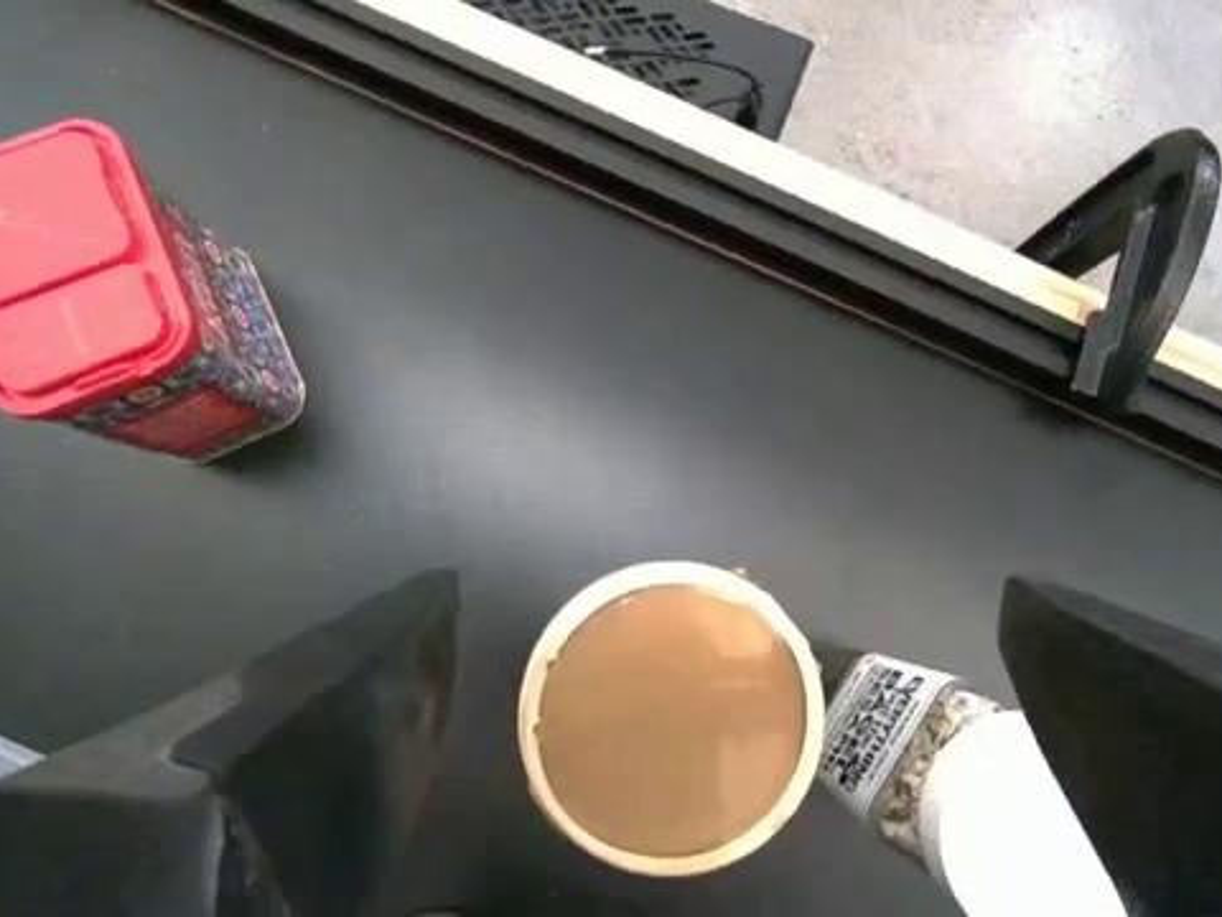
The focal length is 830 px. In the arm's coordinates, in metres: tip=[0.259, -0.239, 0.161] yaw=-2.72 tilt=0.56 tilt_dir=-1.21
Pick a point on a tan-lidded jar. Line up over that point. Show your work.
Tan-lidded jar: pixel (670, 719)
Going straight down, the gripper lands at: (703, 611)
Error right in the image ≈ -0.005 m
Error up in the image ≈ -0.019 m
Image right, in the arm's axes = (cos(yaw), sin(yaw)) = (cos(-2.72), sin(-2.72)) = (-0.912, -0.409)
Image up, in the arm's axes = (-sin(yaw), cos(yaw)) = (0.409, -0.912)
Move = error right × image right + error up × image up = -0.005 × (-0.912, -0.409) + (-0.019) × (0.409, -0.912) = (-0.003, 0.019) m
New position = tip + move = (0.259, -0.239) + (-0.003, 0.019) = (0.256, -0.220) m
Length of the move = √((-0.003)² + 0.019²) = 0.019 m
Lined up before the move (within 0.02 m)? 0.019 < 0.02, so yes
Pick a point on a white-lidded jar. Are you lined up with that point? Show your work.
White-lidded jar: pixel (994, 796)
Going straight down, the gripper lands at: (703, 611)
Error right in the image ≈ 0.058 m
Error up in the image ≈ -0.035 m
Image right, in the arm's axes = (cos(yaw), sin(yaw)) = (cos(-2.72), sin(-2.72)) = (-0.912, -0.409)
Image up, in the arm's axes = (-sin(yaw), cos(yaw)) = (0.409, -0.912)
Move = error right × image right + error up × image up = 0.058 × (-0.912, -0.409) + (-0.035) × (0.409, -0.912) = (-0.067, 0.008) m
New position = tip + move = (0.259, -0.239) + (-0.067, 0.008) = (0.192, -0.231) m
Length of the move = √((-0.067)² + 0.008²) = 0.067 m
Lined up (within 0.02 m)? 0.067 ≥ 0.02, so no
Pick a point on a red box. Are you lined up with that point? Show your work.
Red box: pixel (98, 289)
Going straight down, the gripper lands at: (703, 611)
Error right in the image ≈ -0.137 m
Error up in the image ≈ 0.073 m
Image right, in the arm's axes = (cos(yaw), sin(yaw)) = (cos(-2.72), sin(-2.72)) = (-0.912, -0.409)
Image up, in the arm's axes = (-sin(yaw), cos(yaw)) = (0.409, -0.912)
Move = error right × image right + error up × image up = -0.137 × (-0.912, -0.409) + 0.073 × (0.409, -0.912) = (0.155, -0.011) m
New position = tip + move = (0.259, -0.239) + (0.155, -0.011) = (0.414, -0.250) m
Length of the move = √(0.155² + (-0.011)²) = 0.155 m
Lined up (within 0.02 m)? 0.155 ≥ 0.02, so no
